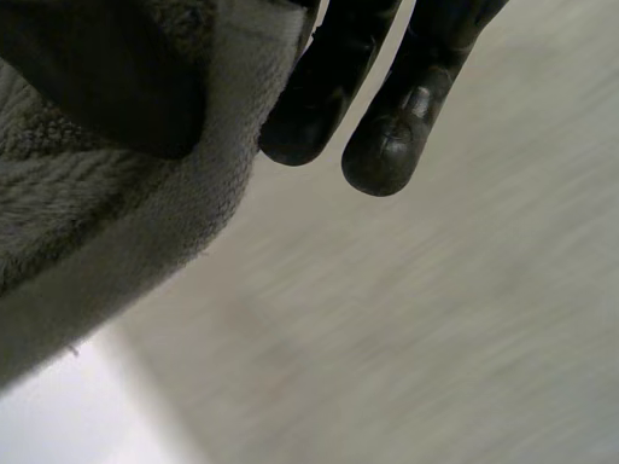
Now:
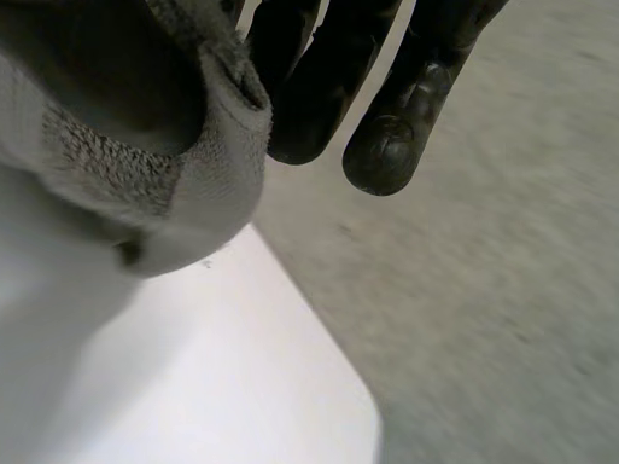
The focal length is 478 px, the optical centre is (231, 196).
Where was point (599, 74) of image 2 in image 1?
[516, 215]
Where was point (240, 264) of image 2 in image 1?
[124, 445]
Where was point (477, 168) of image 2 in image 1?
[401, 317]
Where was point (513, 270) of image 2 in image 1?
[453, 439]
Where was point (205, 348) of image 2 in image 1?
out of view
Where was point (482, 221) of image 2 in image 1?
[412, 380]
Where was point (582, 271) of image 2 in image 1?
[529, 440]
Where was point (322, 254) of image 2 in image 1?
[231, 421]
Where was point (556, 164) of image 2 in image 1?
[486, 313]
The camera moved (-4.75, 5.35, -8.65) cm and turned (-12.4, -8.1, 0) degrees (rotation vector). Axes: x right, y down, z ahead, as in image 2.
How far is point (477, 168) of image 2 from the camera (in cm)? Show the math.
In image 1: (401, 317)
Lens distortion: small
Without the rotation = (401, 317) rotated by (12.4, 8.1, 0) degrees = (475, 215)
Disparity in y = 215 - 168 = 47 px
Pixels from centre = 215 - 196 = 19 px
Depth = (focal length * move down - pixels from centre * move ahead) / disparity = (478 * 5.35 - 19 * (-8.65)) / 47 = (2557.3 - (-164.35)) / 47 = 2721.65 / 47 = 57.9 cm
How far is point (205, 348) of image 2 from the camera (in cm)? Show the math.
In image 1: out of view, so can't triangulate
Depth by eye ~ 45.2 cm
